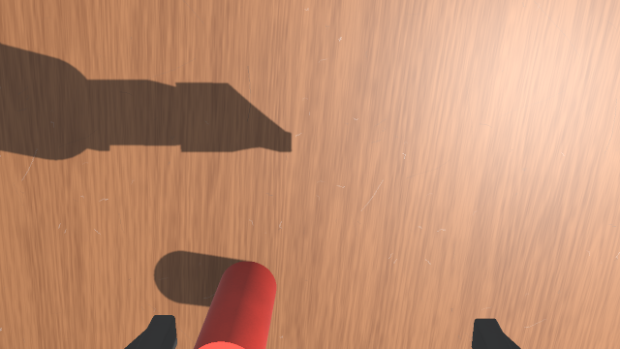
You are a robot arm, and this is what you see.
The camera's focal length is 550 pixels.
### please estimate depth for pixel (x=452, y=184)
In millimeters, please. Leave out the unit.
305

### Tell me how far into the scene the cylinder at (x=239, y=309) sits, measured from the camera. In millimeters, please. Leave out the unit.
273

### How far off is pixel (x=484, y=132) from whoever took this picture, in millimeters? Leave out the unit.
295

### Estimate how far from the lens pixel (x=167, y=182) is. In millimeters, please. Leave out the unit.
310

